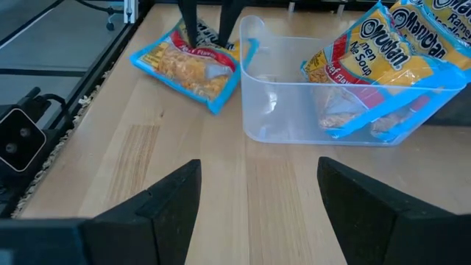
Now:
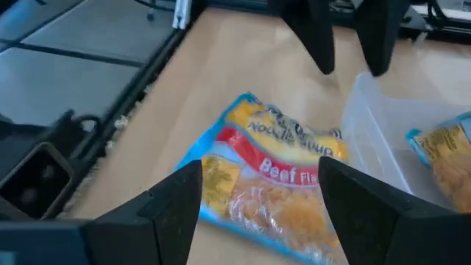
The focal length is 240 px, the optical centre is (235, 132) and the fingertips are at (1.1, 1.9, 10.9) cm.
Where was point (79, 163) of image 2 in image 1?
[50, 132]
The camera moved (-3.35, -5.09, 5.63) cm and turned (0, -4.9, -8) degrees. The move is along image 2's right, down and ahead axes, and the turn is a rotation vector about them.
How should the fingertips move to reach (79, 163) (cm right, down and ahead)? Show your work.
In image 1: (50, 132)
Lens distortion: small
Without the rotation = (50, 132) rotated by (0, 4.9, 8) degrees = (82, 109)
Disparity in y = 109 − 163 = -54 px
Pixels from centre = 109 − 132 = -23 px
Depth = (focal length × move down − pixels from centre × move ahead) / disparity = (240 × (-5.09) − (-23) × 5.63) / (-54) = (-1221.6 − (-129.49)) / (-54) = -1092.11 / (-54) = 20.2 cm
Right of the camera ≈ -13.3 cm
Down from the camera ≈ 2.6 cm
From the fingertips = (right, down, depth) − fingertips = (-13.3, 2.6, 20.2) − (1.1, 1.9, 10.9) = (-14.4, 0.7, 9.3) cm
Between the fingers? no
